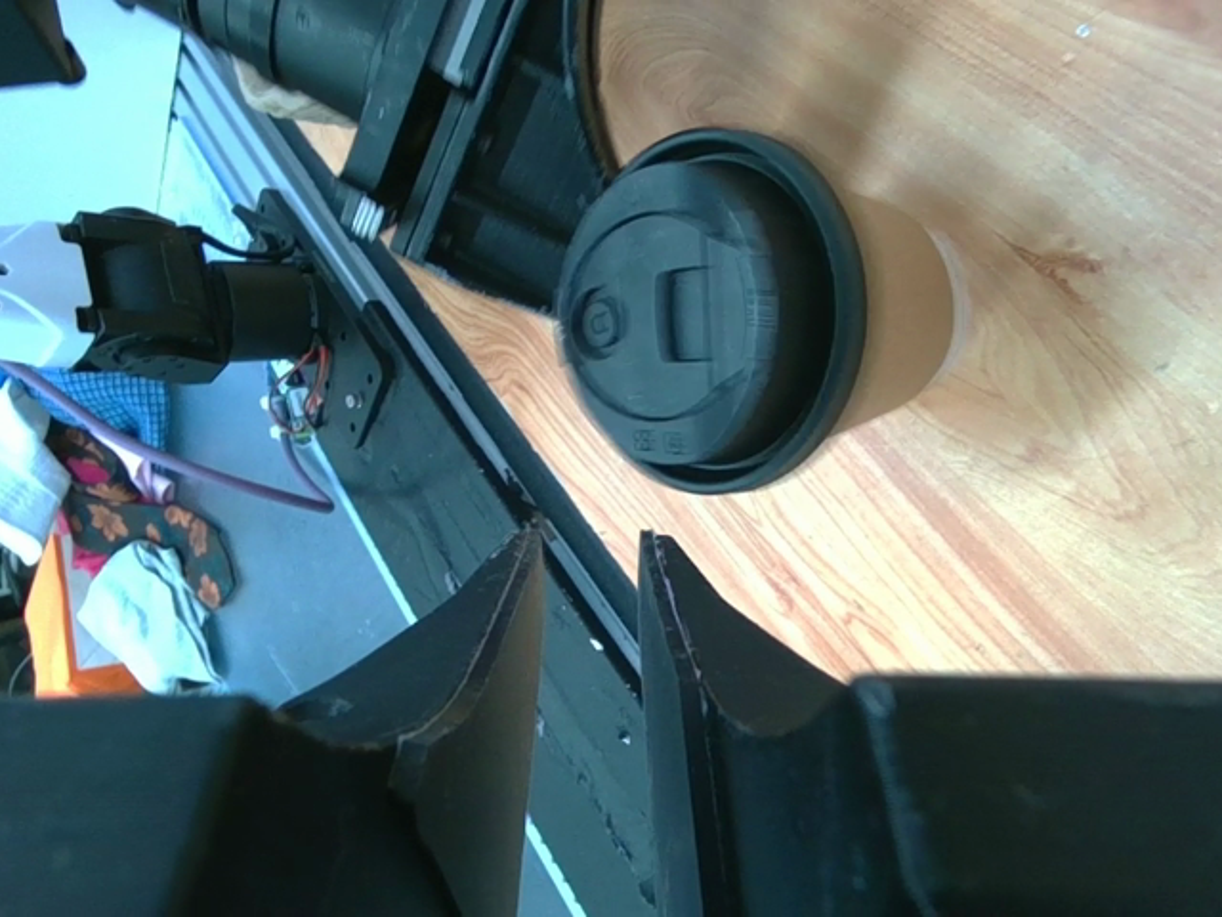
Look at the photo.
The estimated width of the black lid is 7.3 centimetres.
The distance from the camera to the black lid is 17.4 centimetres.
